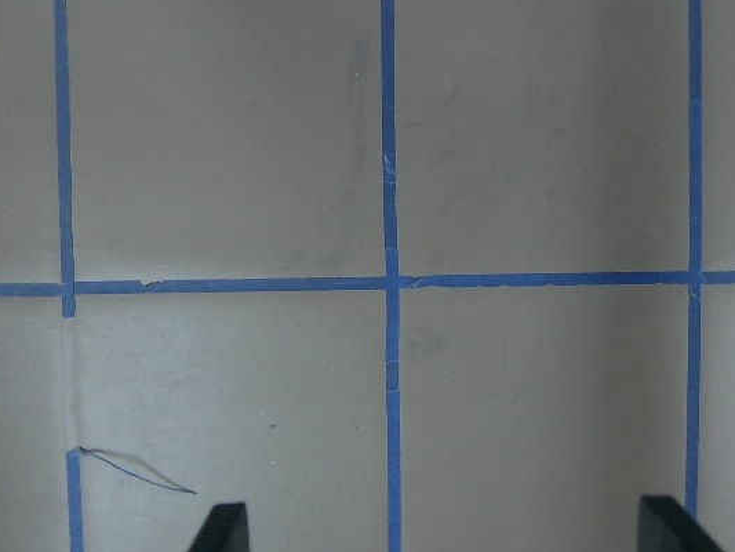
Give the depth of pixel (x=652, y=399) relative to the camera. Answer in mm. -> About 501 millimetres.
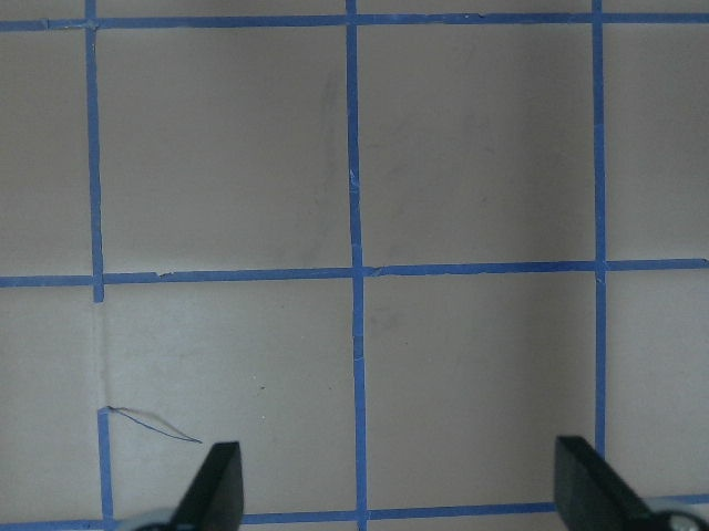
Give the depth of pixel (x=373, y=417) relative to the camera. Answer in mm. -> About 505 millimetres.
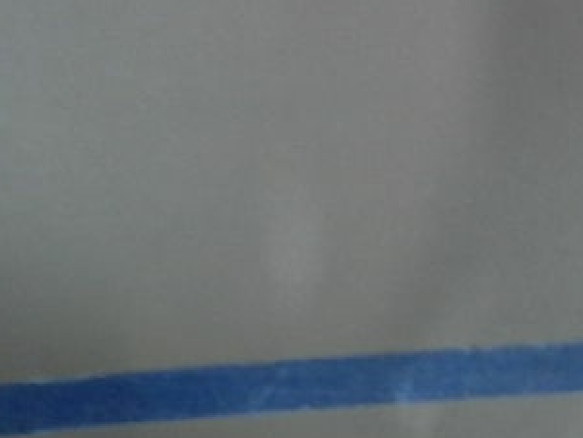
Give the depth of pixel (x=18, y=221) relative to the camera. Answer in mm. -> About 154 millimetres.
